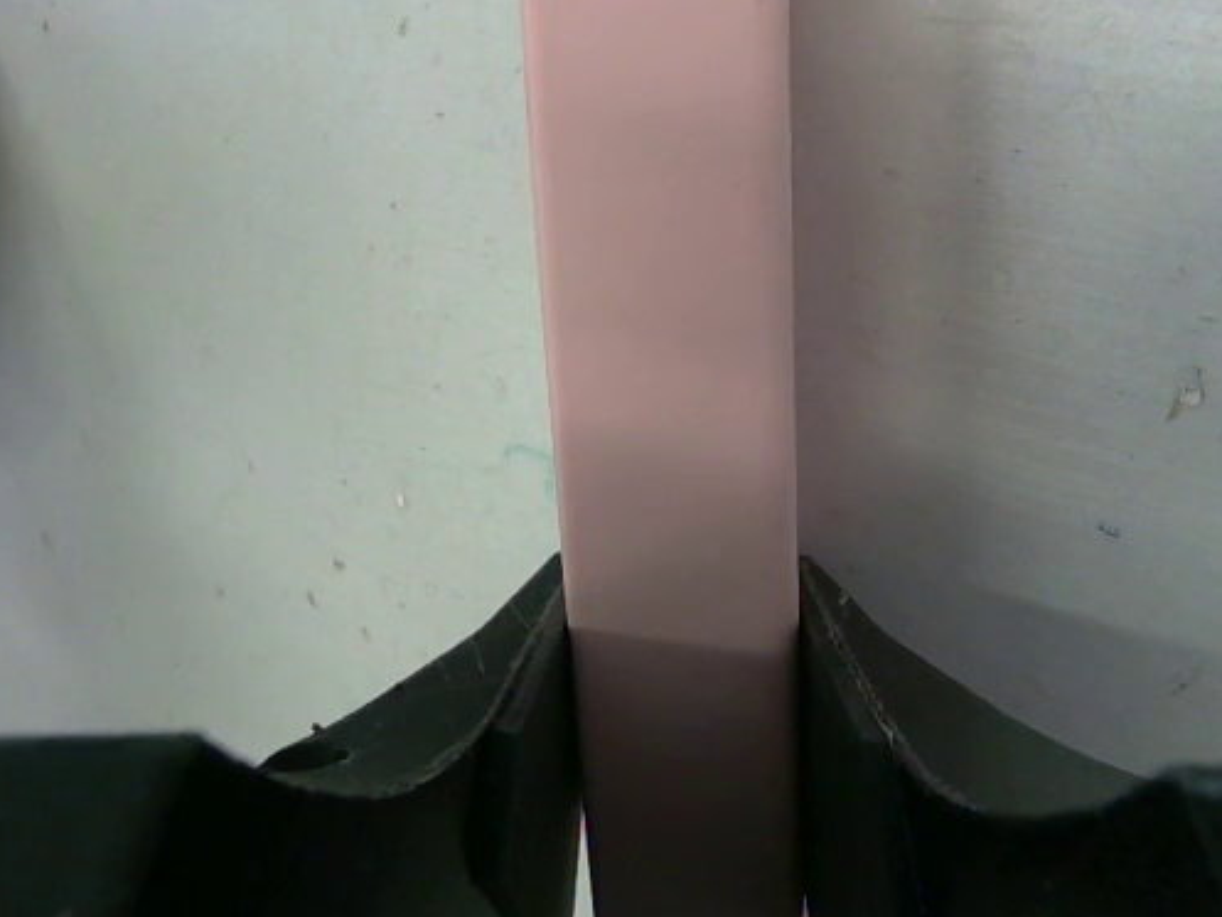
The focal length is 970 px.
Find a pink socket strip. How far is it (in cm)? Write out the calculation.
Position in the image: (652, 227)
Edge pixels: (553, 450), (792, 443)
Size in pixels = √((792 - 553)² + (450 - 443)²) = 239 px
Actual size ≈ 2.6 cm
Distance = focal length · actual size / size in pixels = 970 · 2.6 / 239 = 10.6 cm
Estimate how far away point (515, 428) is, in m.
0.175
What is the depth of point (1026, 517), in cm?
13.0
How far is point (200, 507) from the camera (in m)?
0.235
